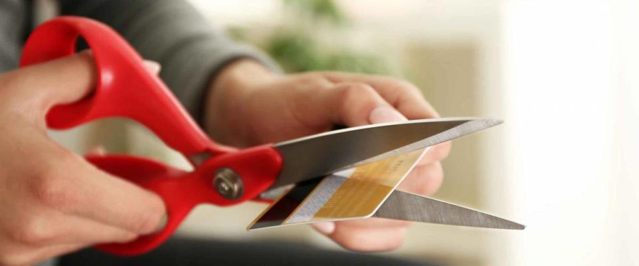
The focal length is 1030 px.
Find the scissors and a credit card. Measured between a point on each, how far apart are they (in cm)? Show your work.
Scissors: pixel (223, 160), depth ≈ 44.1 cm
Credit card: pixel (339, 194), depth ≈ 38.0 cm
Gap across the image ≈ 4.9 cm
Depth gap = 44.1 - 38.0 = 6.1 cm
Distance = √(gap across the image² + depth gap²) = √(4.9² + 6.1²) = 7.8 cm
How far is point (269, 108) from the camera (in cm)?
49.9
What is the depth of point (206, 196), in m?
0.45
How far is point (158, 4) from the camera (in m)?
0.60
